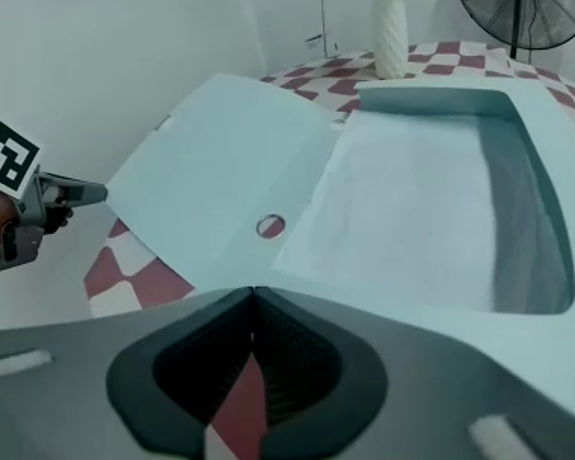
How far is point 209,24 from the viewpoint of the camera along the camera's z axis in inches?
28.29

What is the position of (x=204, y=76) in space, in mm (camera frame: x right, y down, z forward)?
(-365, -683, 826)

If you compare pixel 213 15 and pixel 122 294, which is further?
pixel 213 15

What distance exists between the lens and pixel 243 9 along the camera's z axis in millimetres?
816

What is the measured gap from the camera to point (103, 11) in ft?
1.235

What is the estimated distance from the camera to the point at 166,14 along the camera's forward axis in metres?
0.553

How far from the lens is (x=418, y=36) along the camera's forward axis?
1080mm

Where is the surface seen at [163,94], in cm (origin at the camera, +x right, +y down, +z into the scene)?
(-48.7, -52.4, 71.2)

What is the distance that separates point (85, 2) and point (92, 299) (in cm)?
88.9

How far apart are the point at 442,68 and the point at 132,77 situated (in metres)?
0.960

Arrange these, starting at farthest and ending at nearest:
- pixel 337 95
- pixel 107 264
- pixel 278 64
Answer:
1. pixel 278 64
2. pixel 337 95
3. pixel 107 264

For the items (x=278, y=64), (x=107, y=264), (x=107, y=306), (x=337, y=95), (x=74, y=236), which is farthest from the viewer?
(x=278, y=64)

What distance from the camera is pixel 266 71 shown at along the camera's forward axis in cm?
112.3

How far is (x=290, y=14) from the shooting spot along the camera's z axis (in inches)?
38.10

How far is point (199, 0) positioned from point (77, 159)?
84.4cm

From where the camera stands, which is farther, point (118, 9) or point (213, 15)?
point (213, 15)

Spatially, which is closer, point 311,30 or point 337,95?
point 337,95

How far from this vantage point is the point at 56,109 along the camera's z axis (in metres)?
0.424

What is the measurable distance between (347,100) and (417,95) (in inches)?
6.06

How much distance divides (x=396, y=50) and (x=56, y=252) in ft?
3.542

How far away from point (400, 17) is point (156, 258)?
1.810ft

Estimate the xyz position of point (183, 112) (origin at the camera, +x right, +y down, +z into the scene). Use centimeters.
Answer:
(-17.5, -19.5, 32.5)

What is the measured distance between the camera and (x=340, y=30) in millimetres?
1251
